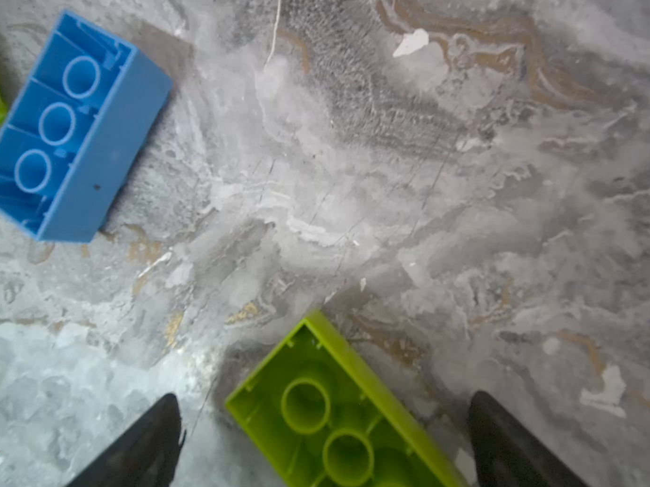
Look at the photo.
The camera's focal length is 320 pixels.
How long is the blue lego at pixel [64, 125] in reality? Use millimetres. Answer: 65 mm or so.
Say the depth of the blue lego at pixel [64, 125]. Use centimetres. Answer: Around 10.7 cm.
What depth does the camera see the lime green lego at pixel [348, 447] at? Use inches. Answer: It's about 3.5 in away.
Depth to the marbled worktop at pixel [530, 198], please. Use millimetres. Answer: Its depth is about 102 mm.
